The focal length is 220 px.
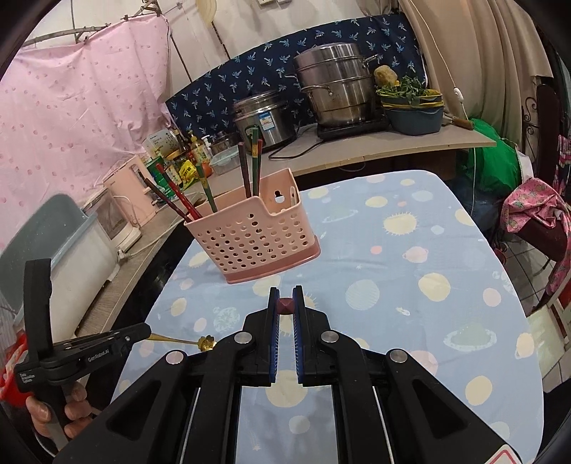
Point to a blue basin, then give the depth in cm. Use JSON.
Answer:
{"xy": [414, 118], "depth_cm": 54.0}

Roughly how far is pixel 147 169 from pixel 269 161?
516 millimetres

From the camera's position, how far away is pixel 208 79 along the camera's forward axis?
92.9 centimetres

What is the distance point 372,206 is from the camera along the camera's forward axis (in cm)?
43.0

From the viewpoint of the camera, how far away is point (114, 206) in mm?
720

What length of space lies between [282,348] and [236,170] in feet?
2.483

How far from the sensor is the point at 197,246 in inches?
22.79

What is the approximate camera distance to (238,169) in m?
0.857

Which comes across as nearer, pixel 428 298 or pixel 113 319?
pixel 428 298

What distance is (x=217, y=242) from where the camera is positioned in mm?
348

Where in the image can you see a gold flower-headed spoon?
(203, 343)

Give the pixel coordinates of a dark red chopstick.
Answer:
(286, 305)

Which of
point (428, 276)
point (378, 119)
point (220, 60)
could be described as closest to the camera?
point (428, 276)

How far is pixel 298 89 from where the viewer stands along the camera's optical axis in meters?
0.955

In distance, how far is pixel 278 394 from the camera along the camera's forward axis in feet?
0.716

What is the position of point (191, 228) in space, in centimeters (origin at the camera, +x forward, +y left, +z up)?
(33.2, 15.3, 1.8)

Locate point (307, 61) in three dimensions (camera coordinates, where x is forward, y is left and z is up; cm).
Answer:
(58.9, -7.3, 62.7)

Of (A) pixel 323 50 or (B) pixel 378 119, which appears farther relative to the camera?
(B) pixel 378 119

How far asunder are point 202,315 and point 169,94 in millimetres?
1402

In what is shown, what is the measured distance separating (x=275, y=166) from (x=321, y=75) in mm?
378
